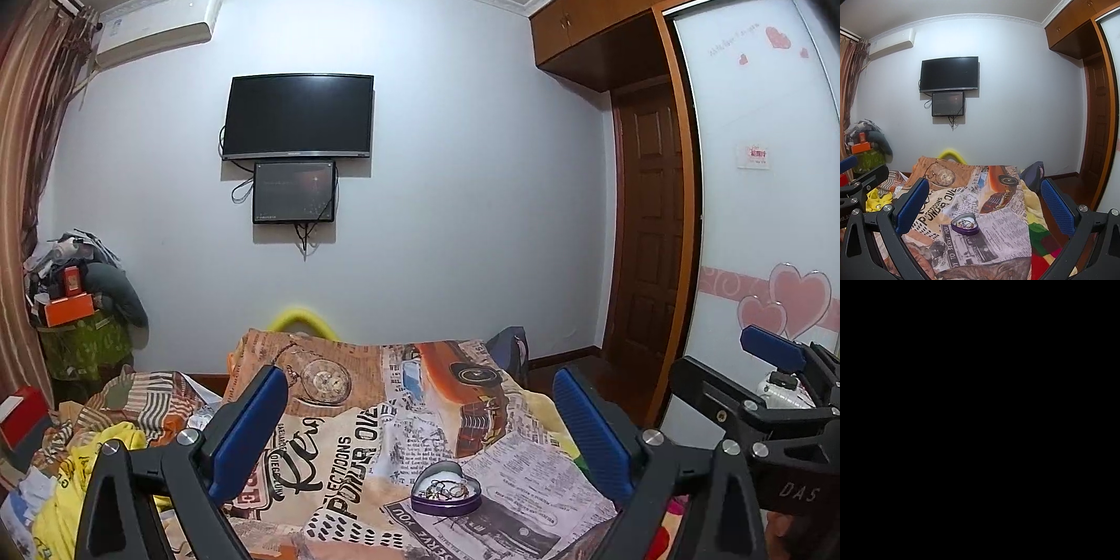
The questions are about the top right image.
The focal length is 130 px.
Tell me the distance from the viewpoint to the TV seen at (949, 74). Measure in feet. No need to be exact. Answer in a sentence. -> I'd say 5 ft.
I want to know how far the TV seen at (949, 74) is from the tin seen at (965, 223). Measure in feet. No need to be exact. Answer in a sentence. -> That's roughly 5 ft.
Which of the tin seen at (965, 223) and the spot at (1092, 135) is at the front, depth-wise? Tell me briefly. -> Closer: the tin seen at (965, 223)
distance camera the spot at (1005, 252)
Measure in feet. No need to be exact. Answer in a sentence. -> The depth is 1 ft.
